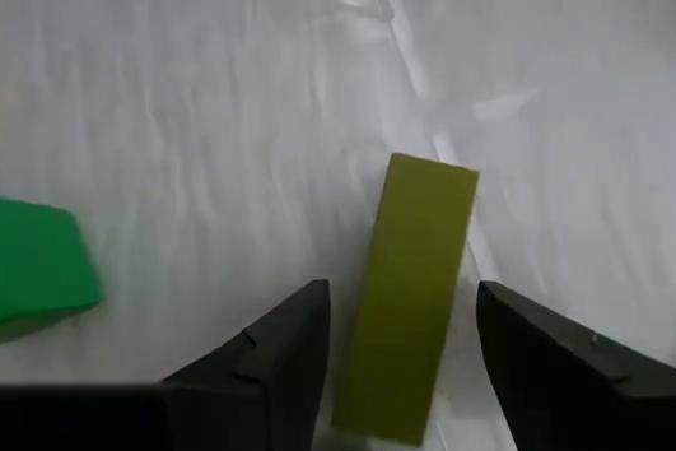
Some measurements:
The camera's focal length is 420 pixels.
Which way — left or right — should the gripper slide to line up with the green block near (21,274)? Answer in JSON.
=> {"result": "left"}
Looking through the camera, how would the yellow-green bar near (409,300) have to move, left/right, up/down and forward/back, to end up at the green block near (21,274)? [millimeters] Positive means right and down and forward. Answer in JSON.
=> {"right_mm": -96, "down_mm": -7, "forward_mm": -8}
